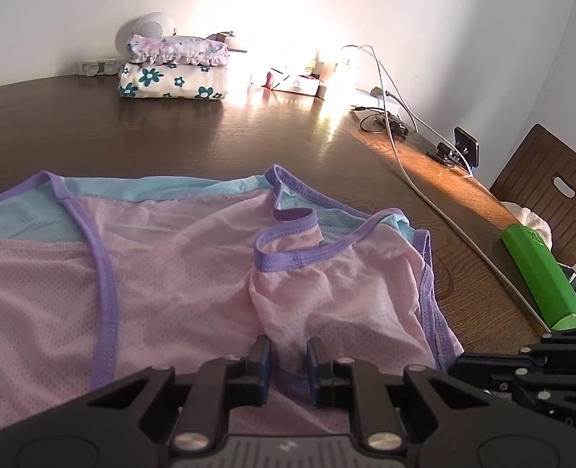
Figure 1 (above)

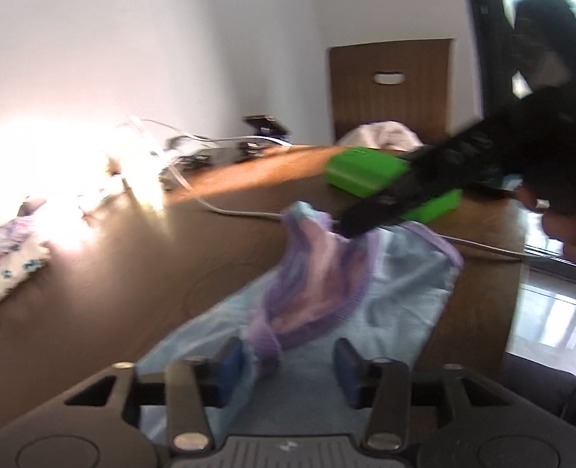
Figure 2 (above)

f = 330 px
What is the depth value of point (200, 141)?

about 73.2 centimetres

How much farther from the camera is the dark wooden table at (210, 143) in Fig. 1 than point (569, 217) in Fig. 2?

22.3 centimetres

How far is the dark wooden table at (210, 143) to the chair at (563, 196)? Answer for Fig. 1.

about 91.3 centimetres

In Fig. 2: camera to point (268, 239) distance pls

about 31.8 centimetres

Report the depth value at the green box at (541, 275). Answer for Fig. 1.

about 29.3 centimetres

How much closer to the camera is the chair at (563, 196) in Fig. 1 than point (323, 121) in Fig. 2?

56.0 centimetres

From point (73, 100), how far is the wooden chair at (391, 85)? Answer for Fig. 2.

about 80.1 centimetres

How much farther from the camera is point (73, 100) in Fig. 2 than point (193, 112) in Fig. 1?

16.8 centimetres

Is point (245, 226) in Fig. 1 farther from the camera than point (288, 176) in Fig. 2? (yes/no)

no

